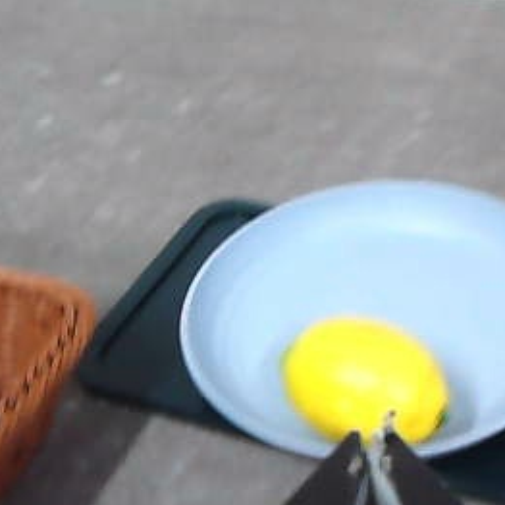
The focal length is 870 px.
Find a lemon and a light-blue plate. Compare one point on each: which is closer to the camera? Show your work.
Lemon: pixel (353, 371), depth ≈ 35.9 cm
Light-blue plate: pixel (444, 261), depth ≈ 47.1 cm
Compare the depths: 35.9 < 47.1
Closer: lemon
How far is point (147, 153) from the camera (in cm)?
59.9
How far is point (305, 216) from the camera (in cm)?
48.5
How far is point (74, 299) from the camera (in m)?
0.397
